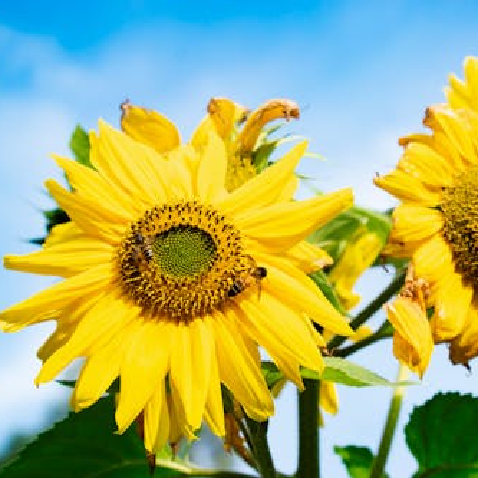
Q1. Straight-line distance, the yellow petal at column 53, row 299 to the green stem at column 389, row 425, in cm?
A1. Close to 18.0 centimetres.

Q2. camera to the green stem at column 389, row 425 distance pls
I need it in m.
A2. About 0.577 metres from the camera.

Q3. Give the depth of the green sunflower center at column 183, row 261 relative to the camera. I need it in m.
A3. Around 0.471 metres.

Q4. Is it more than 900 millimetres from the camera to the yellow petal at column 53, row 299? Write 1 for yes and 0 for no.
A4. 0

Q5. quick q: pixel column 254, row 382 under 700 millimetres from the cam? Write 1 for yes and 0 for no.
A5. 1

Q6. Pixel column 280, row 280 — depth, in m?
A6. About 0.456 metres from the camera.

